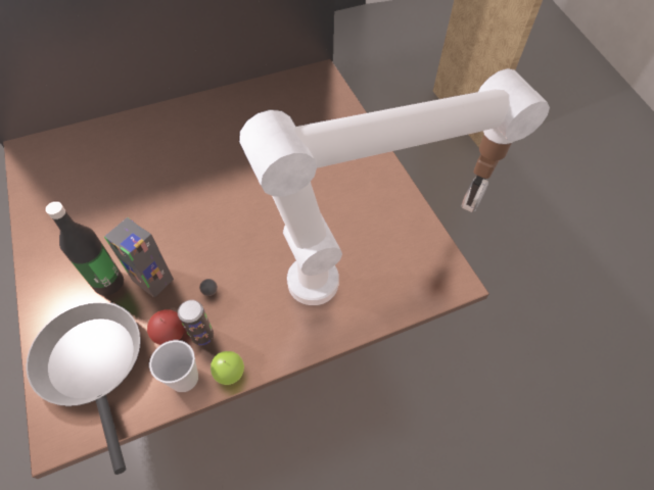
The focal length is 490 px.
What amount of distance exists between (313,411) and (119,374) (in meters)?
0.79

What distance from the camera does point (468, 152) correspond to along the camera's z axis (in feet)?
7.84

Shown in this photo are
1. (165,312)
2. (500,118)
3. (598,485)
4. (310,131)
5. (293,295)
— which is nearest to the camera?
(310,131)

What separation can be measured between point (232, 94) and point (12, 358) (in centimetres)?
124.4

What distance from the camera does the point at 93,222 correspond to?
132.8 cm

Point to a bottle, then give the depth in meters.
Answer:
(86, 252), 1.059 meters

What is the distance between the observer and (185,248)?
1284 millimetres

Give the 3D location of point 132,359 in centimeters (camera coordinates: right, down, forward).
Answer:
(-43.6, 25.7, 110.2)

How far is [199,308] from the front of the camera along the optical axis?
1041 mm

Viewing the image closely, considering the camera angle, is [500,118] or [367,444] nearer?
[500,118]

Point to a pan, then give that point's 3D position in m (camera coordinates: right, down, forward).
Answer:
(85, 361), at (-0.544, 0.263, 1.108)

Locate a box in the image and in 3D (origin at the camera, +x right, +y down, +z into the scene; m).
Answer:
[139,256], at (-0.409, 0.026, 1.073)

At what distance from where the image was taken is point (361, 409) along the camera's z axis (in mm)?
1703

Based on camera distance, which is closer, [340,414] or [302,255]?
[302,255]

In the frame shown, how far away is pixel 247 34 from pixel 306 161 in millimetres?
939

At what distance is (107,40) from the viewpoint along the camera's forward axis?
1376 mm

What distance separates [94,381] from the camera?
3.556 feet

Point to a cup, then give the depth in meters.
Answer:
(175, 365), 1.094 meters

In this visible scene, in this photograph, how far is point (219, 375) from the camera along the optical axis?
1.04 meters

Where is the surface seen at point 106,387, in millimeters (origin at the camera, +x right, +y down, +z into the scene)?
(-482, 312, 1077)

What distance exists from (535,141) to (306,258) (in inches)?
73.23
